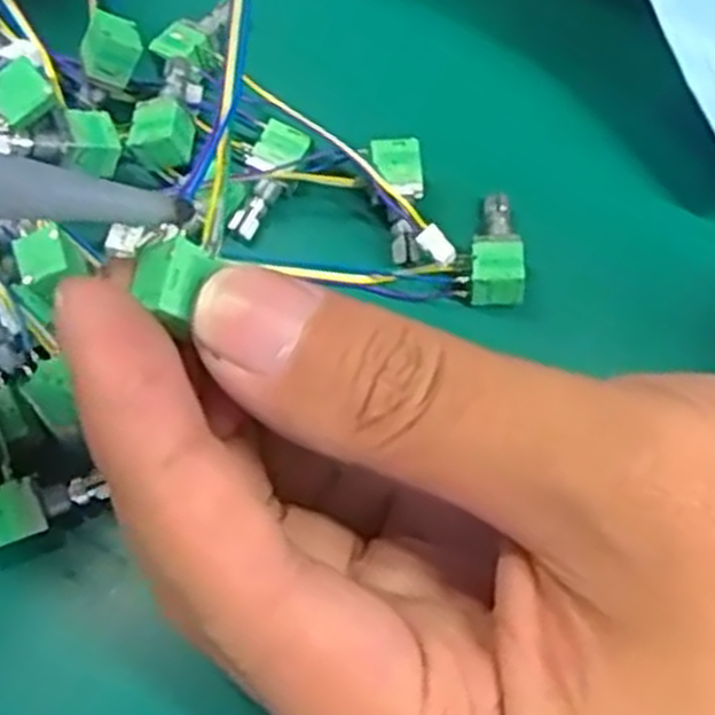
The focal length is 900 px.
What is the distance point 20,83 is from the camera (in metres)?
0.186

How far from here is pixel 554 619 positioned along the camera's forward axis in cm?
12.2

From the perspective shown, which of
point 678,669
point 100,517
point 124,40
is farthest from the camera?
point 124,40

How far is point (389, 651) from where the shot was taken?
11.5 centimetres

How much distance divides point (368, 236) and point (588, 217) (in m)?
0.057

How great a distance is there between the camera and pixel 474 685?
11.9 cm

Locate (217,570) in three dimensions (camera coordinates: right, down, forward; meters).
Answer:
(-0.018, 0.027, 0.113)

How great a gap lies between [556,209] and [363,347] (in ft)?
0.392

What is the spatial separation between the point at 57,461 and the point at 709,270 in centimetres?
15.8

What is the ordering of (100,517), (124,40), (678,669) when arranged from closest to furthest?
1. (678,669)
2. (100,517)
3. (124,40)

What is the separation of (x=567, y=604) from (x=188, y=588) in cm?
5.0

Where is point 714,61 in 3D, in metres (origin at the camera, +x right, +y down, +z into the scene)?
(0.080, -0.066, 0.203)

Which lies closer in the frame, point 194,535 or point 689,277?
point 194,535

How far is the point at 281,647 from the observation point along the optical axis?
11.2 centimetres

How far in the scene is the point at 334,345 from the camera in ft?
0.404

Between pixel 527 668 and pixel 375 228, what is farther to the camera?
pixel 375 228

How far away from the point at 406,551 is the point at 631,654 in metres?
0.048

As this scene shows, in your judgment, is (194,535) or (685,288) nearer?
(194,535)

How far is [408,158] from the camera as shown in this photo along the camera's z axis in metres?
0.209

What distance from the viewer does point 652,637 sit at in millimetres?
113

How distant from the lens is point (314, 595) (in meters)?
0.115

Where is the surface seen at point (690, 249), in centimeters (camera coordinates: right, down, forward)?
(8.1, -2.6, 22.1)
